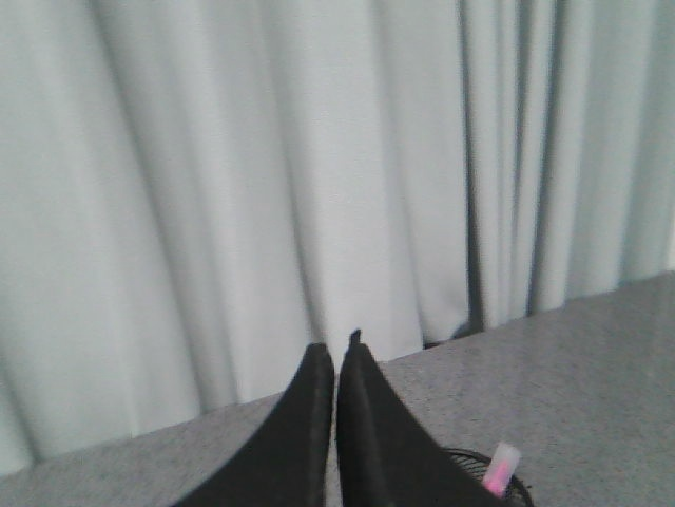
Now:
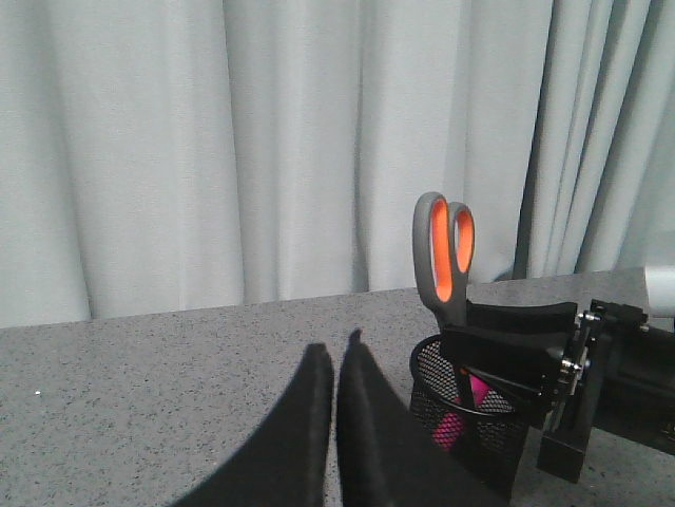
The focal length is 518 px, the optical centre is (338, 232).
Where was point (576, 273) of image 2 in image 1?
[530, 315]
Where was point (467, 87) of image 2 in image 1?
[403, 162]
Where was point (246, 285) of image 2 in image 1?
[201, 393]
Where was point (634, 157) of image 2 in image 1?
[568, 201]
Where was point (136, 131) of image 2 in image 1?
[60, 261]
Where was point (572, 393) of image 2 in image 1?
moved
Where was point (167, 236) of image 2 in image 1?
[108, 361]
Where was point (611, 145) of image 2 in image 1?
[545, 191]
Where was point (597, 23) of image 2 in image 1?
[518, 84]
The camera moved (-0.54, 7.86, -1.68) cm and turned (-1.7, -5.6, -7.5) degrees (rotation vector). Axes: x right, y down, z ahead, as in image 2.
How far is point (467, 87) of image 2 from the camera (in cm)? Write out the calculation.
Match in image 1: (403, 162)
Lens distortion: small
Corrected for the turn = (403, 162) rotated by (1.7, 5.6, 7.5) degrees = (465, 158)
Parallax in y = 158 - 87 = 71 px
Pixels from centre = 158 - 232 = -74 px
Depth = (focal length * move down - pixels from centre * move ahead) / parallax = (518 * 7.86 - (-74) * (-1.68)) / 71 = (4071.48 - 124.32) / 71 = 3947.16 / 71 = 55.6 cm
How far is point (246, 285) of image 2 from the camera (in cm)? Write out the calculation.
Match in image 1: (201, 393)
Lens distortion: small
Corrected for the turn = (201, 393) rotated by (1.7, 5.6, 7.5) degrees = (237, 358)
Parallax in y = 358 - 285 = 73 px
Pixels from centre = 358 - 232 = 126 px
Depth = (focal length * move down - pixels from centre * move ahead) / parallax = (518 * 7.86 - 126 * (-1.68)) / 73 = (4071.48 - (-211.68)) / 73 = 4283.16 / 73 = 58.7 cm
